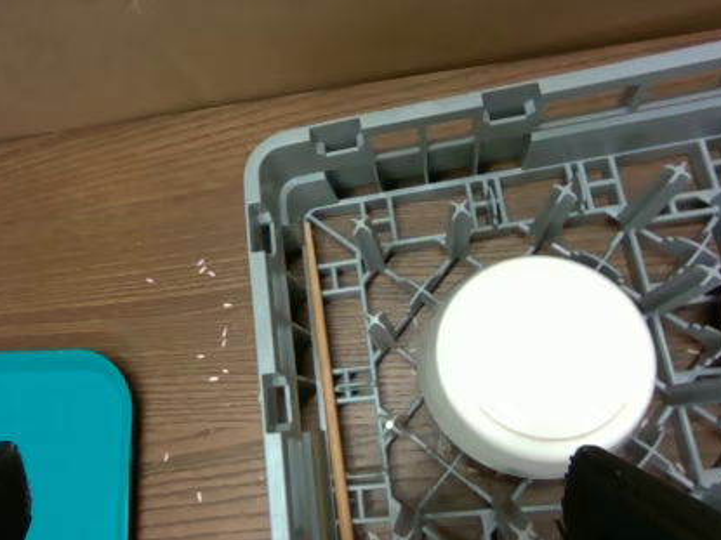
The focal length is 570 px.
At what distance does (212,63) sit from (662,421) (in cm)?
36.8

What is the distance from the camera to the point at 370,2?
1.174 feet

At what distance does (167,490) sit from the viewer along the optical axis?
375mm

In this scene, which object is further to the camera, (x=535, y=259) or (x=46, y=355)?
(x=46, y=355)

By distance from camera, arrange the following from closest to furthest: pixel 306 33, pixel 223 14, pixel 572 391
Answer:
pixel 572 391
pixel 223 14
pixel 306 33

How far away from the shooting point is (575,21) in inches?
15.43

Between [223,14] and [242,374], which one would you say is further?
[242,374]

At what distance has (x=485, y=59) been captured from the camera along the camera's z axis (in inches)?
16.73

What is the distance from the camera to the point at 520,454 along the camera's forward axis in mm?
271

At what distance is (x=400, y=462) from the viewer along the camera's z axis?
0.358 metres

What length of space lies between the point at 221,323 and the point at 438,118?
208 millimetres

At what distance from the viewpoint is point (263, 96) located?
17.57 inches

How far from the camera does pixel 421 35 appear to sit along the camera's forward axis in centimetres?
39.3

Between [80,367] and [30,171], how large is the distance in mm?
191

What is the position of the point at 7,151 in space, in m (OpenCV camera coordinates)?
(-0.319, -0.107, 0.473)

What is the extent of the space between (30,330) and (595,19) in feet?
1.546

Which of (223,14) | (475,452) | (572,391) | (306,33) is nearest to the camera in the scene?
(572,391)

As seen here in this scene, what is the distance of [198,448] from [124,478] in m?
0.054

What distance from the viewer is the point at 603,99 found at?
337mm

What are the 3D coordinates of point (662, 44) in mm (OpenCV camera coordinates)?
(207, -157, 414)

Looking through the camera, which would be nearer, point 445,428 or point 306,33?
point 445,428

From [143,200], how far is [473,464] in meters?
0.312

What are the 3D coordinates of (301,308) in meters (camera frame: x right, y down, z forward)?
(-0.039, 0.025, 0.365)
